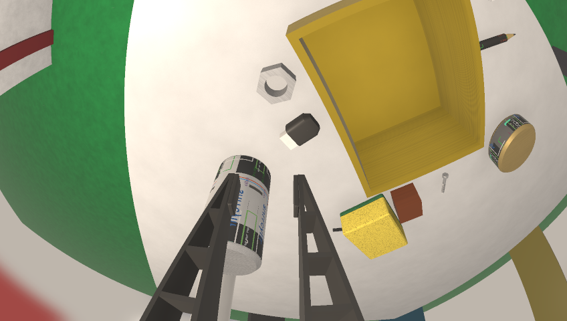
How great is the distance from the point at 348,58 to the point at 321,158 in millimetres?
118

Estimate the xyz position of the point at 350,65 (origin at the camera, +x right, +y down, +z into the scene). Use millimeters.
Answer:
(61, -88, 192)

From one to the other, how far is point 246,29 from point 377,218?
0.264 metres

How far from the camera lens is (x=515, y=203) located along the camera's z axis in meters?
0.319

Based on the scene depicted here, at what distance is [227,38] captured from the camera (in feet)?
0.602

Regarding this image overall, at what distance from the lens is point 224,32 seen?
0.180 metres

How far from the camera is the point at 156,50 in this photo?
0.615 feet

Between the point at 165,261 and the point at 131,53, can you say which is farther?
the point at 165,261

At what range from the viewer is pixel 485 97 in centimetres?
19.5

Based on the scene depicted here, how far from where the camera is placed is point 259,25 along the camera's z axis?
17.6cm

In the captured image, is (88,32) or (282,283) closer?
(282,283)

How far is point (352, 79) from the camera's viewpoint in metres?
0.201

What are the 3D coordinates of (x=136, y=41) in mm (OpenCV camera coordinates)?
(-151, -123, 179)

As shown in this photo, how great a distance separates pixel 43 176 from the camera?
1348 millimetres

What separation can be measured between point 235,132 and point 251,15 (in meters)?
0.124

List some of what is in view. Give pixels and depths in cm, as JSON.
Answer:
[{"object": "bolt", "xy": [444, 182], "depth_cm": 27.3}, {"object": "plug", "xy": [299, 130], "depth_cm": 22.3}, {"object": "can", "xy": [247, 213], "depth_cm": 20.0}, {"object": "sponge", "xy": [373, 227], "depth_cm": 28.4}, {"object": "pen", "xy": [495, 41], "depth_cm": 14.5}, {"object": "block", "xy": [406, 202], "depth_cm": 26.6}]

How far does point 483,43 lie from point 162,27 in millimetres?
327

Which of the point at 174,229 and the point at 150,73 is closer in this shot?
the point at 150,73
